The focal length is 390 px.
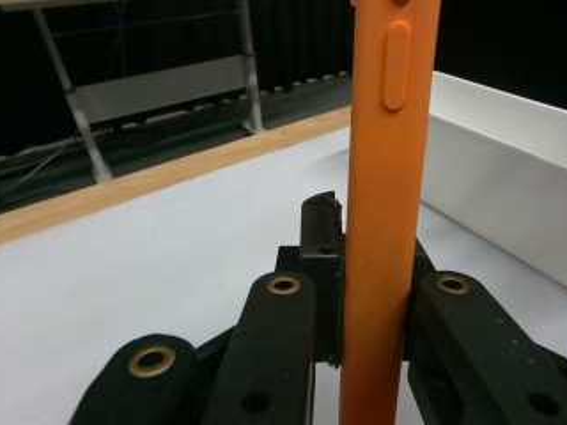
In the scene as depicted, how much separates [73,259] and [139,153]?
1.670m

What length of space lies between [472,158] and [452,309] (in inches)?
10.68

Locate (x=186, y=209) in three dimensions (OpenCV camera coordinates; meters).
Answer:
(-0.096, -0.003, 0.394)

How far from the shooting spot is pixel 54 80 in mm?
1827

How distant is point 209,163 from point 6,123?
179.6 centimetres

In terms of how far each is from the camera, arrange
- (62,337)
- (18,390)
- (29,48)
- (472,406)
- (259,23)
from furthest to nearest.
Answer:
(259,23)
(29,48)
(62,337)
(18,390)
(472,406)

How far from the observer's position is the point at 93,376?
0.251m

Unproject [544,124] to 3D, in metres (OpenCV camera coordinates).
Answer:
(0.231, -0.078, 0.323)

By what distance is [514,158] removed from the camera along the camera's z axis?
0.267 m

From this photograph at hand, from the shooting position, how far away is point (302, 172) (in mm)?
437

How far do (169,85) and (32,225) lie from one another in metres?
1.393

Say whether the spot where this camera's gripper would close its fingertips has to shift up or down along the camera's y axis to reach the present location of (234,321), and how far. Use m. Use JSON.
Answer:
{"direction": "down", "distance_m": 0.070}

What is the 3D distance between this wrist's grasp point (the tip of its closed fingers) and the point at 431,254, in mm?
232

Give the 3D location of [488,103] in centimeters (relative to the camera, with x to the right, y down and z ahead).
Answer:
(20.2, -10.7, 36.4)

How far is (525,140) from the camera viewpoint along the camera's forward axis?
0.341 metres

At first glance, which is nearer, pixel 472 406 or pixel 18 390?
pixel 472 406

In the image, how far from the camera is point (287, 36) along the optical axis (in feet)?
7.574

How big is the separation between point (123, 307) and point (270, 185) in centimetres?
19.2

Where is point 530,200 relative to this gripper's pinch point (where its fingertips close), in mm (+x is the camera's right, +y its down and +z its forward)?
(163, -16, 156)

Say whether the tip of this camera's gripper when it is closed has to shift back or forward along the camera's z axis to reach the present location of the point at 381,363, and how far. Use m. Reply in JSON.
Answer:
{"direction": "back", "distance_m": 0.032}

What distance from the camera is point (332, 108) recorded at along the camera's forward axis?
2.236m

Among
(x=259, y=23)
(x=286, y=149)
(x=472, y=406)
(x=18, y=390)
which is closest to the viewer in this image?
(x=472, y=406)

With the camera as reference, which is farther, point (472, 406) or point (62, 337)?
point (62, 337)

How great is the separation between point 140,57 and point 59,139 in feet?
1.996

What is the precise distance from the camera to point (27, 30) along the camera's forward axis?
168.3cm

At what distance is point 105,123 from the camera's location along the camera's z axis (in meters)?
2.033

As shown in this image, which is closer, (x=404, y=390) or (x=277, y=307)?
(x=277, y=307)
